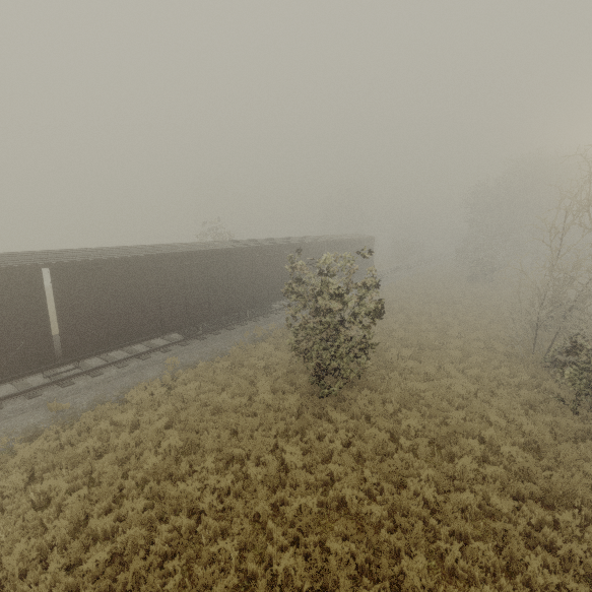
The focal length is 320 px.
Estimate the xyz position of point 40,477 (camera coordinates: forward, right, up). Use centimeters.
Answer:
(885, -686, -487)

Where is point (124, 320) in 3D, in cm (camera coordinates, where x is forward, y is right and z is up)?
(1329, -697, -98)

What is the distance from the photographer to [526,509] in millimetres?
7580

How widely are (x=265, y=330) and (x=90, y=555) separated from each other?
13.1 metres

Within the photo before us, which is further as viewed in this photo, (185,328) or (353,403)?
(185,328)

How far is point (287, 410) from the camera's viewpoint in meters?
11.6

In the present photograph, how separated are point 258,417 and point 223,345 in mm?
6661

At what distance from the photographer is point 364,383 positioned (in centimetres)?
1297

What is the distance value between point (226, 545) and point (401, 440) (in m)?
5.65

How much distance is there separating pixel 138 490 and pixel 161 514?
1096 millimetres

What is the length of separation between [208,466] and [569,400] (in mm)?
13134

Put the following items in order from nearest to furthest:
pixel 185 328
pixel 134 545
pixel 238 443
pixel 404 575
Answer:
pixel 404 575 < pixel 134 545 < pixel 238 443 < pixel 185 328

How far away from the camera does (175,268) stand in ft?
48.7

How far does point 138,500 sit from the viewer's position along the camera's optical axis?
788cm

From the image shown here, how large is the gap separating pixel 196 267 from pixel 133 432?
766cm

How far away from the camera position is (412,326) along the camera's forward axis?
787 inches

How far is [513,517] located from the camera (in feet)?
24.5

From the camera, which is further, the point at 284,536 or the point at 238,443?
the point at 238,443

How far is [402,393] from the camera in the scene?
1291 cm

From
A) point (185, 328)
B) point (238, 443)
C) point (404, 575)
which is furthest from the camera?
point (185, 328)

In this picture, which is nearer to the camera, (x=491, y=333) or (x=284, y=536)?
(x=284, y=536)

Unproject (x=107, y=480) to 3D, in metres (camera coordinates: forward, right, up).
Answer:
(8.60, -4.92, -4.82)

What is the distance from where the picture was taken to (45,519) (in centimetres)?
747
